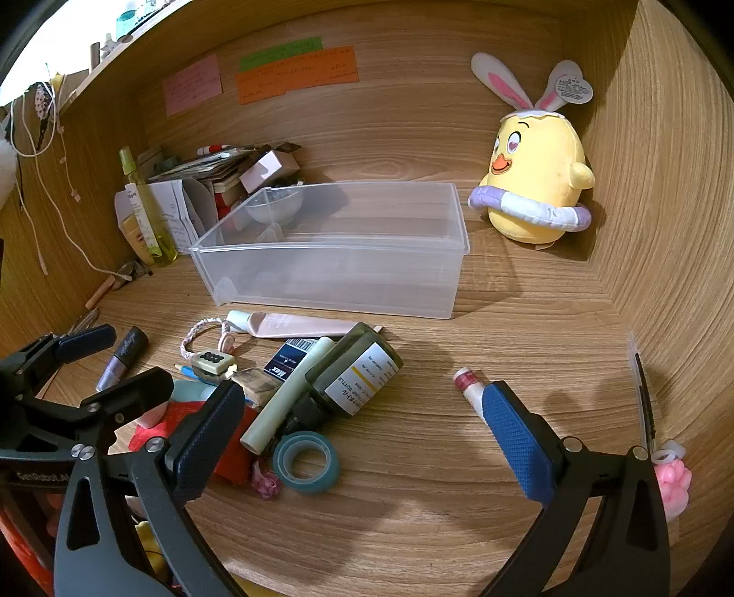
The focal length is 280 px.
Is the yellow chick plush @ (539,172) or is the teal tape roll @ (297,442) the farther one from the camera? Answer: Checking the yellow chick plush @ (539,172) against the teal tape roll @ (297,442), the farther from the camera turns out to be the yellow chick plush.
For a 70 mm opening, is the dark green bottle @ (353,372) narrow enough? Reply YES or NO. Answer: YES
Tell me how far into the scene the dark green bottle @ (353,372) sits, measured from the camera. Answer: Looking through the camera, the dark green bottle @ (353,372) is about 162 mm away.
